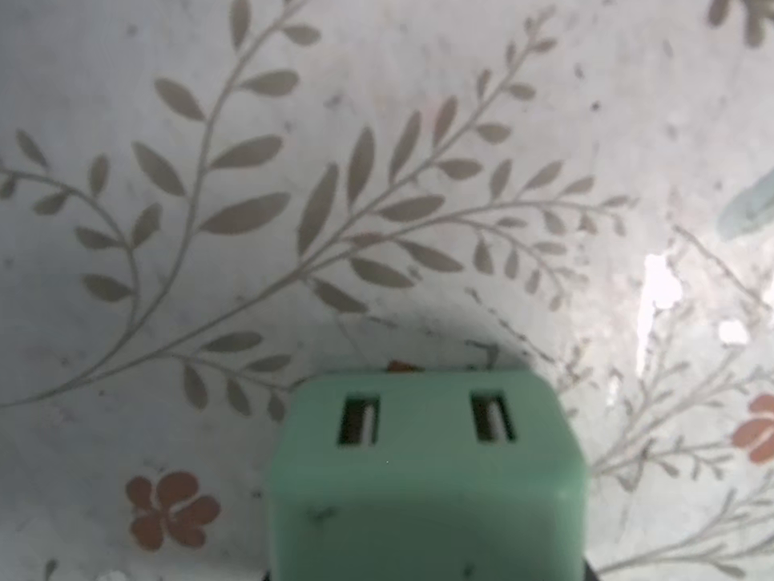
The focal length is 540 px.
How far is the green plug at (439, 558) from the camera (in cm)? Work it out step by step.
True size ≈ 4.0 cm
Endpoints: (269, 558), (584, 558)
Size in the image = 584 - 269 = 315 px
Distance = focal length × true size / size in the image = 540 × 4.0 / 315 = 6.9 cm
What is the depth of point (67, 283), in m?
0.080
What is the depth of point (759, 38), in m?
0.072
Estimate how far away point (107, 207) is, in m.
0.077
